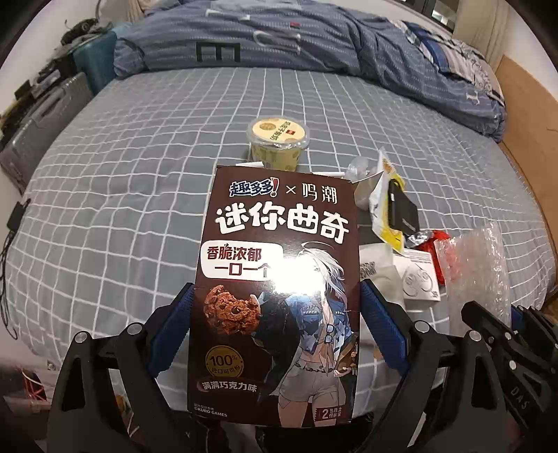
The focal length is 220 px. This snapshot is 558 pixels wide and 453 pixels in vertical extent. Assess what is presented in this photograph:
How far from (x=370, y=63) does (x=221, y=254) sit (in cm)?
84.4

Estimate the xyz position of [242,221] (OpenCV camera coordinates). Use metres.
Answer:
(-0.018, -0.004, 0.115)

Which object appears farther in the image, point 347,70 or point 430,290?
point 347,70

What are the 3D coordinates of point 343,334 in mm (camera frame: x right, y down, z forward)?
(33, 52, 94)

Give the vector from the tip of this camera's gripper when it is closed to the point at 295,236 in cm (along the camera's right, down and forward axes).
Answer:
(1.0, -3.1, -1.7)

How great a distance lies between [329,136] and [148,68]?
0.745 m

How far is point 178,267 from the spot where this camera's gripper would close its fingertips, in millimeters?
143

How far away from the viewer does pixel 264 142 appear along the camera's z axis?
0.253 meters

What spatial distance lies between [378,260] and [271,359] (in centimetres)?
16.0

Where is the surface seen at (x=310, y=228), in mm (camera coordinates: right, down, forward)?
(18, 0, 116)

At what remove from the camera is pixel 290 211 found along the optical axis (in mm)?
119

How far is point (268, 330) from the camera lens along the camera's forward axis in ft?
0.305

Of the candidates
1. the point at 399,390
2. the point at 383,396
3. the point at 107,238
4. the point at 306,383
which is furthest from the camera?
the point at 107,238

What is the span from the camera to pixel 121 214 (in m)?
0.248

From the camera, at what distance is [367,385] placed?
0.179 meters

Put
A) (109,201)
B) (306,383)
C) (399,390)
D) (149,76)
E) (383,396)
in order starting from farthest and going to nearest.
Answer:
(149,76), (109,201), (383,396), (306,383), (399,390)

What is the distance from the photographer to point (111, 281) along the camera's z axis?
0.205 meters

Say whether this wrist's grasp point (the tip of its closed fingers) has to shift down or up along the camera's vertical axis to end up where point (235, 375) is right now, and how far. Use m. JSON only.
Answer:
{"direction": "down", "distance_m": 0.033}

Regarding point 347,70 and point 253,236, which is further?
point 347,70

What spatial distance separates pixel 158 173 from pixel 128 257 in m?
0.144

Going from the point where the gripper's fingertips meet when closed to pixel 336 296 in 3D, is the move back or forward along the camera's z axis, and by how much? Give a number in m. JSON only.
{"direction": "back", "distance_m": 0.028}

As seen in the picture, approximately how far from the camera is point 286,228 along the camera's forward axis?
0.115 m

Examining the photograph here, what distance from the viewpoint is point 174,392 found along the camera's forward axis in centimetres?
16.3

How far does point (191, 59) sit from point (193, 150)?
0.516 meters

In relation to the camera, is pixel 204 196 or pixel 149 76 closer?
pixel 204 196

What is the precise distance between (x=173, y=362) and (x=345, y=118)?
1.797 feet

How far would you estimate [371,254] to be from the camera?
0.208 metres
